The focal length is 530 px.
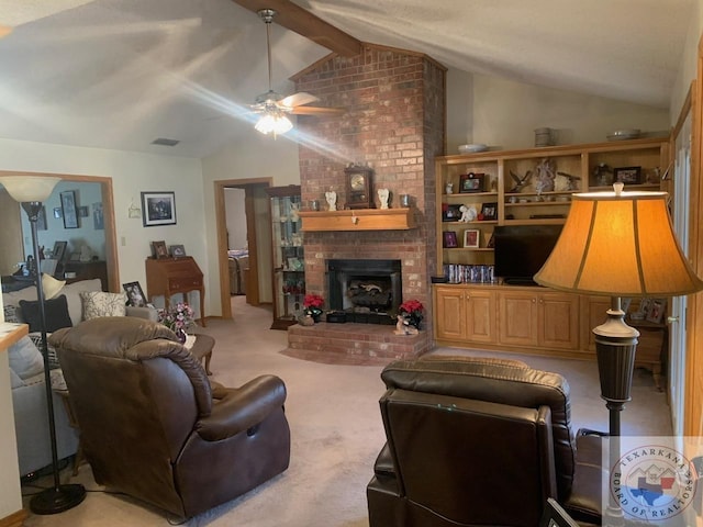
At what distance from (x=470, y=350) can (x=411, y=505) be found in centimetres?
373

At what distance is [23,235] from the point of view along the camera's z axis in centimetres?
800

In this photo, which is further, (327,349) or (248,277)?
(248,277)

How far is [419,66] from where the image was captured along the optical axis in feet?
17.6

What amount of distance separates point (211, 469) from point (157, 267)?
4.74 metres

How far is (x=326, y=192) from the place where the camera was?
19.6 feet

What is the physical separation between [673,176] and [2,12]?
14.3 feet

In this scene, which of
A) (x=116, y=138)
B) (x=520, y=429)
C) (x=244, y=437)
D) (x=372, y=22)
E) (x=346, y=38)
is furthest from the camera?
(x=116, y=138)

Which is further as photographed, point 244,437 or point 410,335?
point 410,335

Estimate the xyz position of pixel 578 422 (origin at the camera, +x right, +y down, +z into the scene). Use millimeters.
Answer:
(1585, 1109, 3719)

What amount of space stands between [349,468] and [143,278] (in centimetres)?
473

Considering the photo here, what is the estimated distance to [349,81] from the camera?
577 centimetres

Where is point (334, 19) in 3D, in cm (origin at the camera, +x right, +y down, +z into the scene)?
(-14, -206, 448)

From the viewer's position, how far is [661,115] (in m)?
5.04

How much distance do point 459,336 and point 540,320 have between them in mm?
862

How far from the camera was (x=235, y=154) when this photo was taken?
7527mm

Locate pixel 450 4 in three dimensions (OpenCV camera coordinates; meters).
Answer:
(0.56, -1.47, 3.02)

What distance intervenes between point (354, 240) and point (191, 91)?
2352 mm

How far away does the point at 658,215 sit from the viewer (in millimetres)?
1490

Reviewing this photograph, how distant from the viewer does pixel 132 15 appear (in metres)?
3.96

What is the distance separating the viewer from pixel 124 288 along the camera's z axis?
6613 mm

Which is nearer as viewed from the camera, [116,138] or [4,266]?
[116,138]

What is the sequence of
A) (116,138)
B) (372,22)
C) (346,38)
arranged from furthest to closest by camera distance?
(116,138), (346,38), (372,22)
